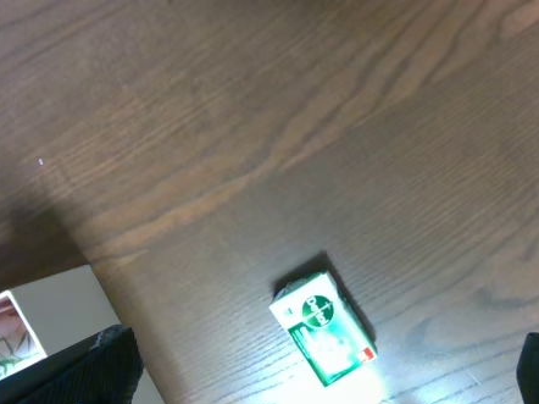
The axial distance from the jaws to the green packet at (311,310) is 7.7 in.
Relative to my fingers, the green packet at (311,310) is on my left.
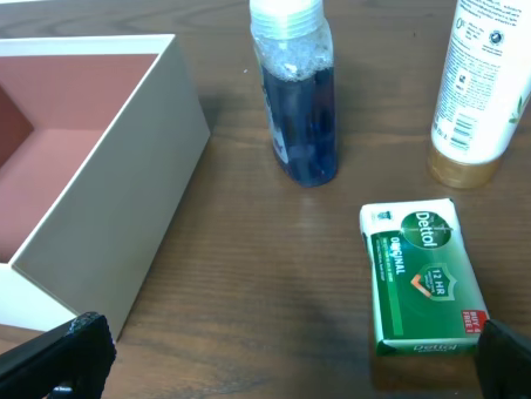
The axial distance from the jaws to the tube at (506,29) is 5.1 in.
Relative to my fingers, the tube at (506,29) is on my right.
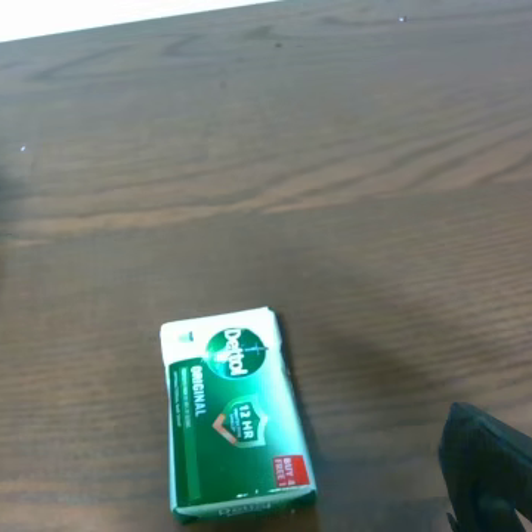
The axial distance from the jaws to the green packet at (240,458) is 2.6 in.
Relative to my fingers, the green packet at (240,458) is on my right.
